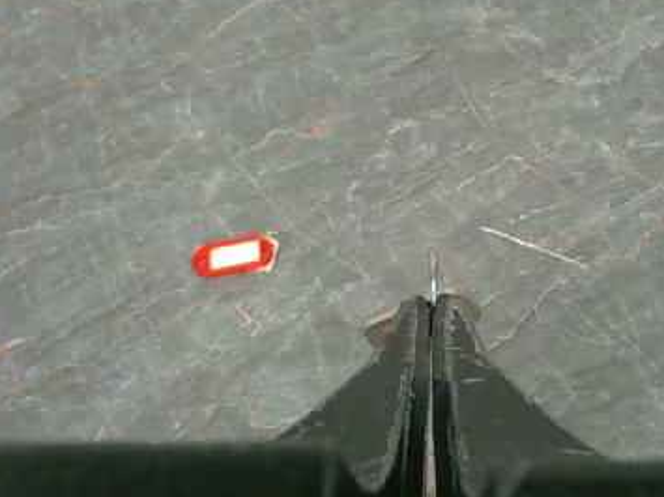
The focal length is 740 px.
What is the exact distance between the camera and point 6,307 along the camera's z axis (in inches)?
18.58

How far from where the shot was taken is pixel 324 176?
48.0cm

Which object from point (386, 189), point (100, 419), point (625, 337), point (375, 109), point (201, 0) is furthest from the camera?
point (201, 0)

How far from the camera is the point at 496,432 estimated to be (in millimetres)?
81

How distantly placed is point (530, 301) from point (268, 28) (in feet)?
0.958

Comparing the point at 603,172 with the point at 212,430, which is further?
the point at 603,172

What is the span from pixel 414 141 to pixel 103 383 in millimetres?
237

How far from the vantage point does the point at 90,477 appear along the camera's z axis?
3.5 centimetres

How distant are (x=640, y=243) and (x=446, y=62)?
19.1 cm

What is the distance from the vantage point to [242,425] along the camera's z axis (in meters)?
0.407

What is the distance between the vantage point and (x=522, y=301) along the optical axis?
0.411 metres

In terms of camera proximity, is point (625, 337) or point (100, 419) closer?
point (625, 337)

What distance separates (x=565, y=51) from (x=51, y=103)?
0.370 m

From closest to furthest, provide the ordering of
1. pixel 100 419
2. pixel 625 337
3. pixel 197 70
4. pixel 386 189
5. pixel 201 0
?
pixel 625 337 → pixel 100 419 → pixel 386 189 → pixel 197 70 → pixel 201 0

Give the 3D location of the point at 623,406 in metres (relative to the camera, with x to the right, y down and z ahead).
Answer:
(0.153, 0.084, 0.372)

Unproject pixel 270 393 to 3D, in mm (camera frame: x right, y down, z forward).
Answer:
(-32, 79, 413)

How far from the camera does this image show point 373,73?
51.8 cm

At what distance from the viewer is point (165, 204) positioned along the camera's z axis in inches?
19.29

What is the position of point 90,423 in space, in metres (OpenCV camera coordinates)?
(-0.129, 0.095, 0.424)

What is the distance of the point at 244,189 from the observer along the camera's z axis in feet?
1.593

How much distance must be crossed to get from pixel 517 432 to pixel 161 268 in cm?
40.4

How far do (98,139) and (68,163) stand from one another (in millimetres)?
25
